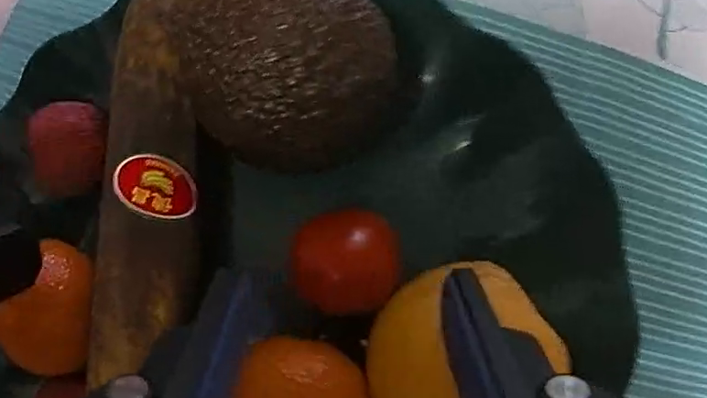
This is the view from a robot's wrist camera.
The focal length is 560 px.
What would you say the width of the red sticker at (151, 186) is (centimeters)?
1.8

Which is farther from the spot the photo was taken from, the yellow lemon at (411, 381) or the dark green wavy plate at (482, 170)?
dark green wavy plate

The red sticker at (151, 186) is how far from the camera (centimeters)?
15.7

